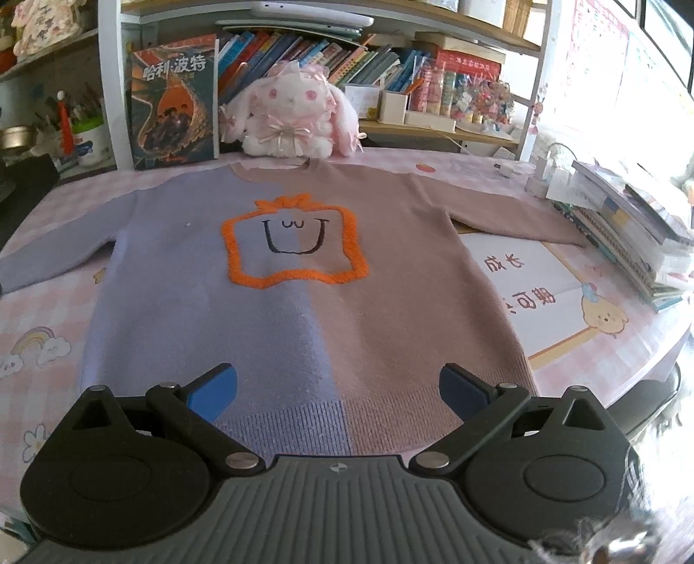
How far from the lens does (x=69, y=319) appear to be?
0.234 metres

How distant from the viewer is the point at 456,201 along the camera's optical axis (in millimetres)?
437

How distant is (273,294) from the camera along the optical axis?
26.5 cm

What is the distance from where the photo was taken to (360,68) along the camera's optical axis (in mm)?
572

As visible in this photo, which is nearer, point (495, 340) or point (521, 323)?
point (495, 340)

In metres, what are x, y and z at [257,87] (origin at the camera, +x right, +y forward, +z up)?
(-0.131, 0.456, 0.336)

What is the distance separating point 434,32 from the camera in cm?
55.4

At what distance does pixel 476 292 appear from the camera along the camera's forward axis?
11.24 inches

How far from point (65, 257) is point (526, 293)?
0.544m

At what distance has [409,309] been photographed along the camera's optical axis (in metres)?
0.271

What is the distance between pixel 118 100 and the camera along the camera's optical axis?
1.332 ft

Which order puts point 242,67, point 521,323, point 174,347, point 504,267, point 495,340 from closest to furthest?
point 174,347 < point 495,340 < point 521,323 < point 504,267 < point 242,67

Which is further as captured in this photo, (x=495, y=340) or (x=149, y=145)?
(x=149, y=145)

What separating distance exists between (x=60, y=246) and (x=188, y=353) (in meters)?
0.292

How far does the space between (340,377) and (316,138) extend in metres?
0.425

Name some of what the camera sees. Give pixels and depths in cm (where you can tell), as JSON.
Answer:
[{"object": "upright illustrated book", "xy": [174, 104], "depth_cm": 43.4}, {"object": "orange fuzzy frame motif", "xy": [295, 243], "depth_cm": 32.0}, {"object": "white printed sheet", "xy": [547, 286], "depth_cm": 32.5}, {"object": "pink checked tablecloth", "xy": [39, 313]}, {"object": "pink sleeve", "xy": [512, 213], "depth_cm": 43.7}, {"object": "pink plush rabbit", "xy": [295, 117], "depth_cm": 47.4}]

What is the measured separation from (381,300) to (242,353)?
0.410ft

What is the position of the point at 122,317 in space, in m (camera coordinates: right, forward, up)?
(-0.183, 0.234, -0.025)
